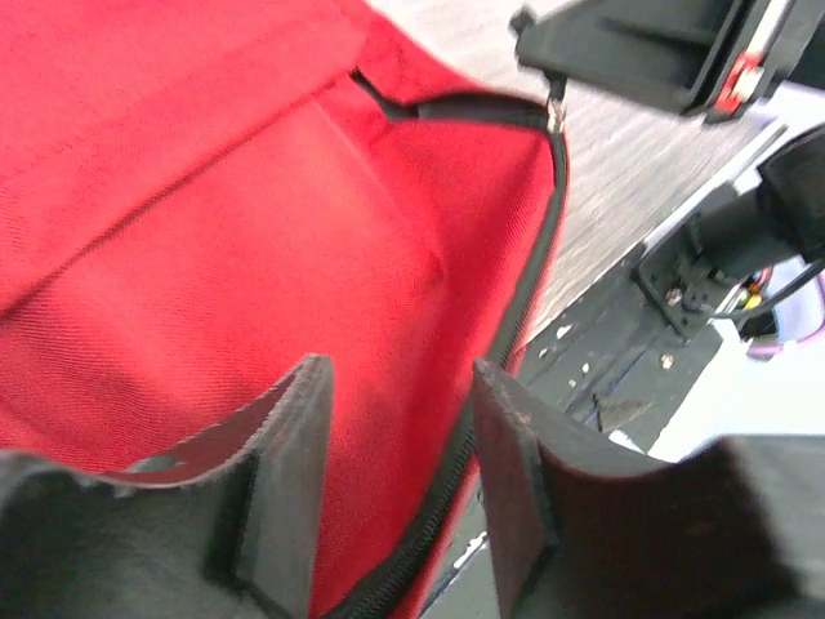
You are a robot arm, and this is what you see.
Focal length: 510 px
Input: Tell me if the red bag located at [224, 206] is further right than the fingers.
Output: no
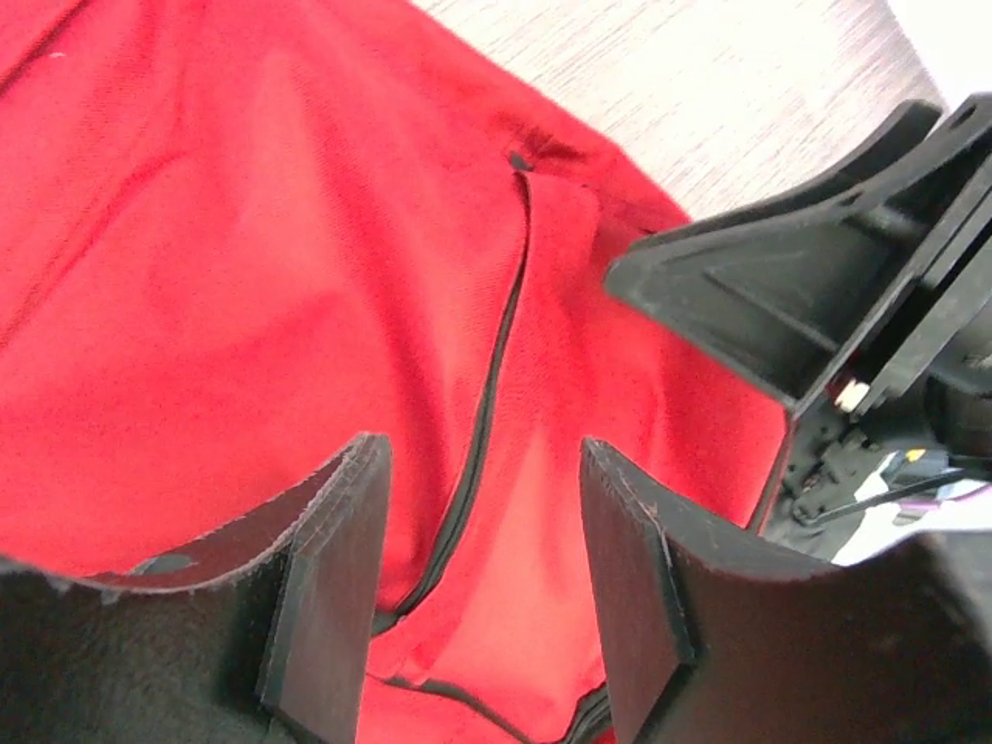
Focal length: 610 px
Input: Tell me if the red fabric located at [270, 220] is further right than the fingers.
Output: no
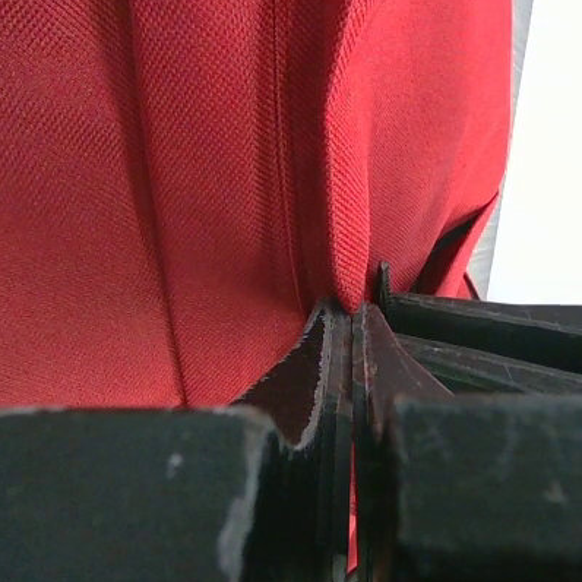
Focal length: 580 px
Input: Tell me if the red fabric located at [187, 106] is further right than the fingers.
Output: no
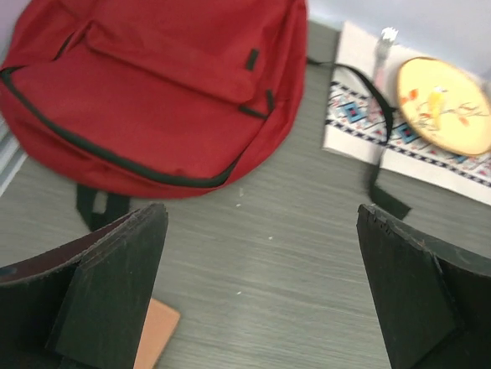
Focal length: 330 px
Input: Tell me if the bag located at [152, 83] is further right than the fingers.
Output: no
